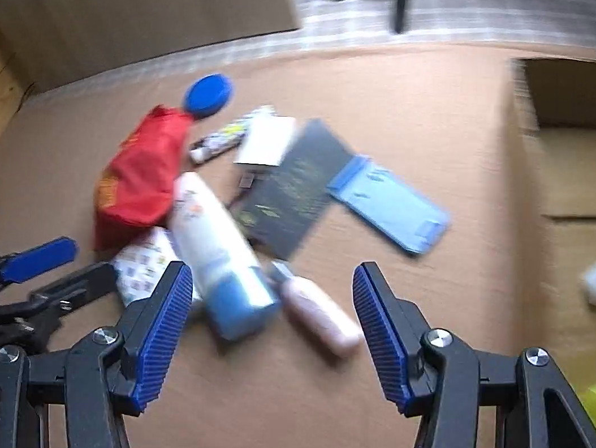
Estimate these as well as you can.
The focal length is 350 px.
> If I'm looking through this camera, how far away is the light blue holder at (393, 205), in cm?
~22.3 centimeters
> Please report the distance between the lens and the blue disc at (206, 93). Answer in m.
~0.346 meters
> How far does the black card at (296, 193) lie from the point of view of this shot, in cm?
~24.7 centimeters
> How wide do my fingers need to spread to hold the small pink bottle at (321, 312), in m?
~0.022 meters
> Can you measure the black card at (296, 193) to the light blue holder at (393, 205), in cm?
~6.9 centimeters
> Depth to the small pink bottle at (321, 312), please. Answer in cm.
~18.9 centimeters
